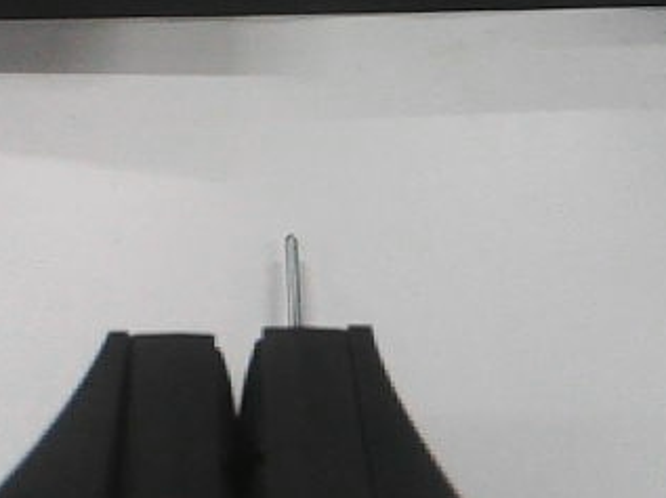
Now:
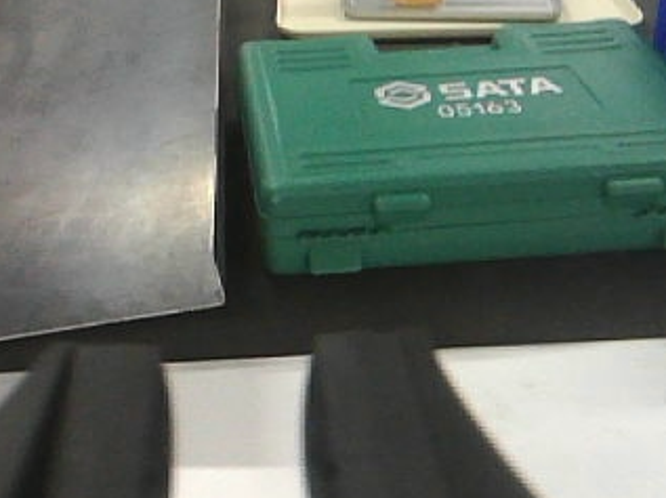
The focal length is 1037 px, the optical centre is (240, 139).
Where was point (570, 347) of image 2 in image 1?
[532, 11]
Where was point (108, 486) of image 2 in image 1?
on the gripper
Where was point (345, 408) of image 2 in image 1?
on the gripper
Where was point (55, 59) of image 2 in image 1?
out of view
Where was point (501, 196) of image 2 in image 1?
out of view
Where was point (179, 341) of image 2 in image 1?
out of view
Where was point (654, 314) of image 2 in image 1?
out of view
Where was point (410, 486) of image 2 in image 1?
on the gripper
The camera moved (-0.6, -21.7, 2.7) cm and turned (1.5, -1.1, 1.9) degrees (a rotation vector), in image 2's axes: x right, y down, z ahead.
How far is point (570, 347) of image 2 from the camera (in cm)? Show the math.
In image 1: (532, 11)
Lens distortion: small
Without the rotation = (532, 11) rotated by (-1.5, 1.1, -1.9) degrees = (549, 28)
Shift in y = 28 - 347 = -319 px
Pixels from centre = 28 - 139 = -111 px
Depth = (focal length * move down - pixels from centre * move ahead) / shift = (1037 * (-21.7) - (-111) * 2.7) / (-319) = (-22502.9 - (-299.7)) / (-319) = -22203.2 / (-319) = 69.6 cm
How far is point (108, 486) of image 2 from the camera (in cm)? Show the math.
In image 1: it moves with the camera, so can't triangulate
Depth ~ 9.3 cm
